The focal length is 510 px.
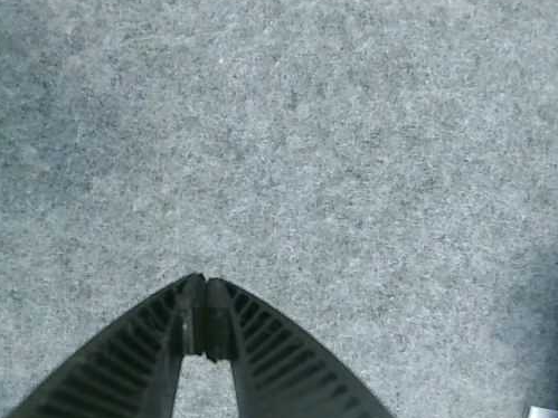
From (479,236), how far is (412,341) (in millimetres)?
51

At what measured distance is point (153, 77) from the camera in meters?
0.192

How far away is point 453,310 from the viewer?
0.704ft

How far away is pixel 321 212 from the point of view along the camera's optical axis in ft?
0.671

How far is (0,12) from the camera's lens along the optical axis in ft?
0.602

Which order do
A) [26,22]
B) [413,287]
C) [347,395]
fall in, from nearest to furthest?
[347,395] < [26,22] < [413,287]

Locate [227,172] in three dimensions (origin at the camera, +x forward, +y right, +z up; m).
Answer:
(0.198, -0.020, 0.014)

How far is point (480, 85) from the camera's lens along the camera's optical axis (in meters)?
0.213

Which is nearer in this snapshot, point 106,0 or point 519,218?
point 106,0

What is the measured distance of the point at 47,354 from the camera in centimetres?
19.0

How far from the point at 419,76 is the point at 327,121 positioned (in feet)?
0.141

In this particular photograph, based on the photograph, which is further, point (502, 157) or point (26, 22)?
point (502, 157)

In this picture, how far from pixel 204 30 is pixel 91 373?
0.143 metres

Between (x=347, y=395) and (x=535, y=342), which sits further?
(x=535, y=342)

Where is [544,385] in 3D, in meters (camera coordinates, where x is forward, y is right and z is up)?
(0.222, 0.111, -0.074)

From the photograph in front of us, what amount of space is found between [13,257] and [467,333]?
0.598 feet

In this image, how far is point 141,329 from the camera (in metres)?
0.106

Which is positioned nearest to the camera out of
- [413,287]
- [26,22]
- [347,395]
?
[347,395]

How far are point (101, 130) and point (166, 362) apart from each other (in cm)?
11.7

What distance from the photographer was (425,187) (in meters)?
0.211

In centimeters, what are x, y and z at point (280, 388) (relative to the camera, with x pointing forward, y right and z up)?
(9.2, 0.0, -3.2)

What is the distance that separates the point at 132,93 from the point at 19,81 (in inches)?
1.63

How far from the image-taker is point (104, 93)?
0.622 feet
